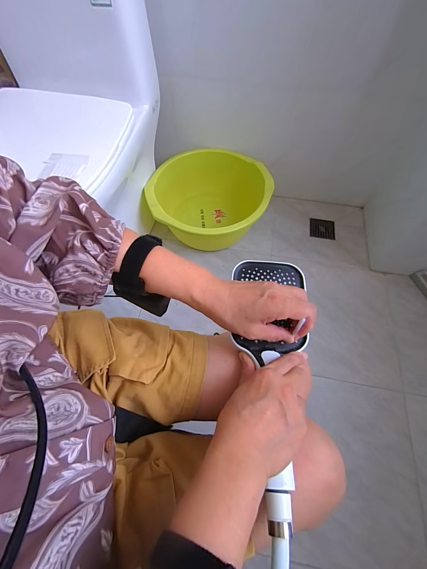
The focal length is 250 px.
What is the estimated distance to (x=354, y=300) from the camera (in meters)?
0.850

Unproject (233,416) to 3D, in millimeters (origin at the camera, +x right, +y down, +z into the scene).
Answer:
(18, 121, 230)

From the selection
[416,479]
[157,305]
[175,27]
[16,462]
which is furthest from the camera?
[175,27]

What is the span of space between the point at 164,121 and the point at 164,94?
9.0 cm

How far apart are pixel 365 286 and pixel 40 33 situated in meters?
1.152

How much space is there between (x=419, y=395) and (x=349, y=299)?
0.323m

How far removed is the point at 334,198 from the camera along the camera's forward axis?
1.036 m

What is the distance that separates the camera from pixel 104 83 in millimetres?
681

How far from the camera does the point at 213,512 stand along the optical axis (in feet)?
0.578

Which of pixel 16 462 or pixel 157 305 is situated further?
pixel 157 305

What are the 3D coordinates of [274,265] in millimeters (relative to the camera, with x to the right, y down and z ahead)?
(82, -26, 340)

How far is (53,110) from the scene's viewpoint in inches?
26.44

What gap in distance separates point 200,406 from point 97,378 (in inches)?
5.01

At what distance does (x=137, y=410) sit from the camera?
11.91 inches

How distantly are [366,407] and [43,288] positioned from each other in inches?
32.37

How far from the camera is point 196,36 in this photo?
70.0 cm

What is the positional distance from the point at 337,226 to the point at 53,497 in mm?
1098

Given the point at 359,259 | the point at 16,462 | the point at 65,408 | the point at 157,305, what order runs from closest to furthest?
the point at 16,462 → the point at 65,408 → the point at 157,305 → the point at 359,259

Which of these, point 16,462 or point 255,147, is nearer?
point 16,462

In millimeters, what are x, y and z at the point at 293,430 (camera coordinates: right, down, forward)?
(72, 131, 225)

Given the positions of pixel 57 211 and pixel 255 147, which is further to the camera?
pixel 255 147

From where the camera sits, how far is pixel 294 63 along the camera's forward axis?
2.451 feet

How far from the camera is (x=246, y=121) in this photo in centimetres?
90.4
